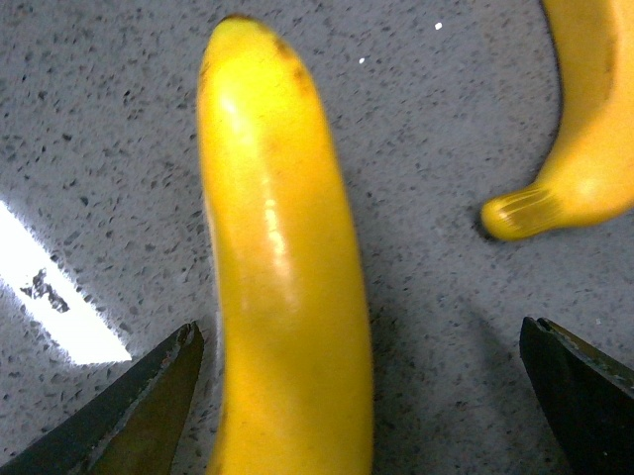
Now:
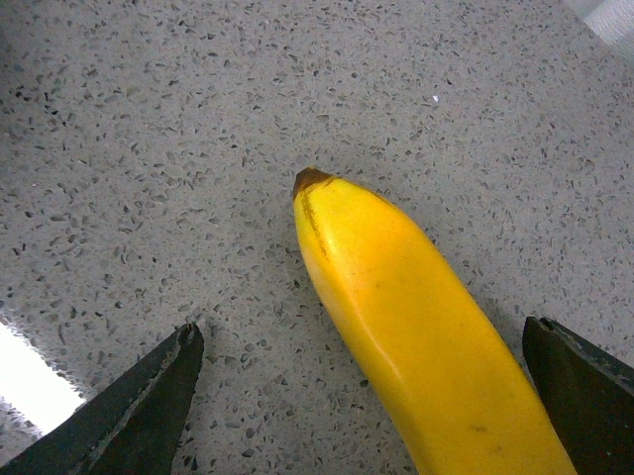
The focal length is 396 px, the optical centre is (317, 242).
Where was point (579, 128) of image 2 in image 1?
out of view
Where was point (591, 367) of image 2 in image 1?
on the gripper
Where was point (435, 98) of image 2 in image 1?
out of view
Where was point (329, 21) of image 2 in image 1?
out of view
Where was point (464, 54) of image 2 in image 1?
out of view
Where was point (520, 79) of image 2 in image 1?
out of view
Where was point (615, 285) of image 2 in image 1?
out of view
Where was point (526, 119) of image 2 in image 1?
out of view
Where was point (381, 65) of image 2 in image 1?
out of view
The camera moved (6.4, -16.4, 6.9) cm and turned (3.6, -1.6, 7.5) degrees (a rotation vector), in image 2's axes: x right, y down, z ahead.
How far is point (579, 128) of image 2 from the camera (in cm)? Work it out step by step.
Same point in image 1: out of view, so can't triangulate
Depth by eye ~ 17.5 cm
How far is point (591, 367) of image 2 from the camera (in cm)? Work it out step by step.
Same point in image 1: it moves with the camera, so can't triangulate
Depth by eye ~ 7.8 cm
